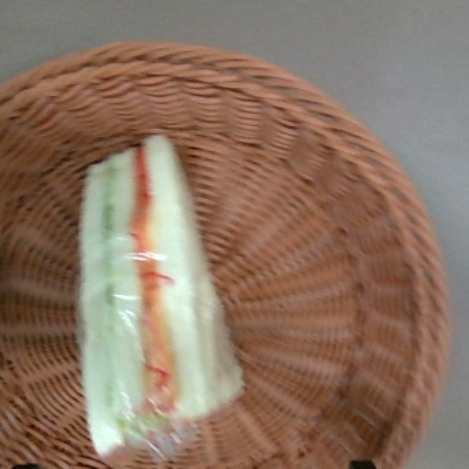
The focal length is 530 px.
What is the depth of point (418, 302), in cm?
27.3
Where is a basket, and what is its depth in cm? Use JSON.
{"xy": [310, 269], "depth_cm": 31.0}
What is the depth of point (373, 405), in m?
0.31
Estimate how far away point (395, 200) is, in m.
0.26
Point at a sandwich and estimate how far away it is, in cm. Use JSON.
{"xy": [150, 298], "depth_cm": 22.4}
